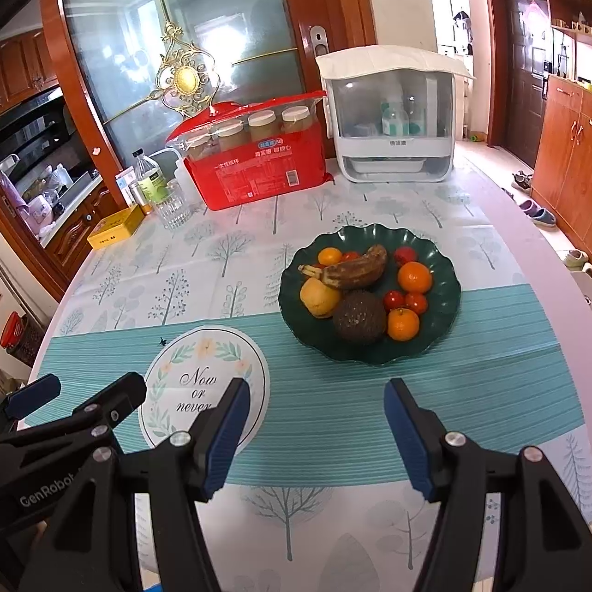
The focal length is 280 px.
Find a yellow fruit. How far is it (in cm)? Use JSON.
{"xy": [319, 297], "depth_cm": 33.3}
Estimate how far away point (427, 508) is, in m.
0.21
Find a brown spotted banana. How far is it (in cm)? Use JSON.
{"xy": [355, 272], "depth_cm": 31.9}
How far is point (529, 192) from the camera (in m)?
1.63
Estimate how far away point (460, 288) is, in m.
0.33
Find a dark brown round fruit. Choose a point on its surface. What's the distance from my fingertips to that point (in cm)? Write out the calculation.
Where the fingertips would meet: pixel (319, 387), depth ≈ 12.9 cm
Dark brown round fruit: pixel (358, 318), depth ≈ 30.1 cm
Forward = object depth - fingertip depth = 30.1 - 12.9 = 17.2 cm
Right of the fingertips ≈ 4.4 cm
Down from the fingertips ≈ -2.7 cm
Distance = sqrt(forward^2 + right^2 + down^2) = sqrt(17.2^2 + 4.4^2 + (-2.7)^2) = 18.0 cm
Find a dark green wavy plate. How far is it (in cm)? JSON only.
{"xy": [445, 315], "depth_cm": 31.5}
